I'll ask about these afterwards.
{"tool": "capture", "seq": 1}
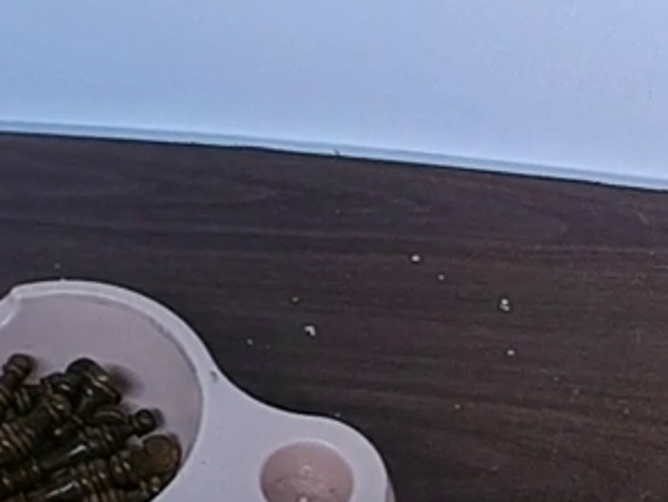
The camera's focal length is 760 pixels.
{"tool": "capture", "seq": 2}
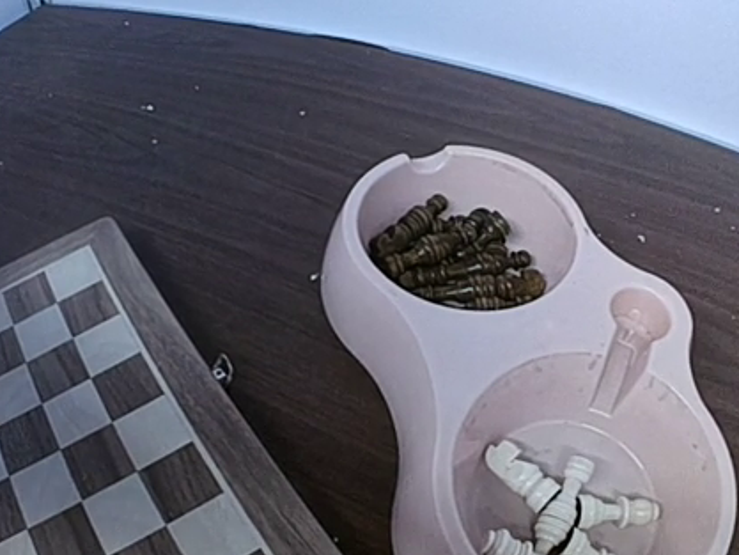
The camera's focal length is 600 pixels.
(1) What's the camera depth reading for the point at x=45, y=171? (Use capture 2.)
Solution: ~43.4 cm
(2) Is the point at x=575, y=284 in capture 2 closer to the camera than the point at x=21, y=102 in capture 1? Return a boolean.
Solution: true
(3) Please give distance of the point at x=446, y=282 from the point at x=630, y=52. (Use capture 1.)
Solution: ~22.5 cm
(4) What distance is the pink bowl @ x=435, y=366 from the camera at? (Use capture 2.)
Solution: ~26.0 cm
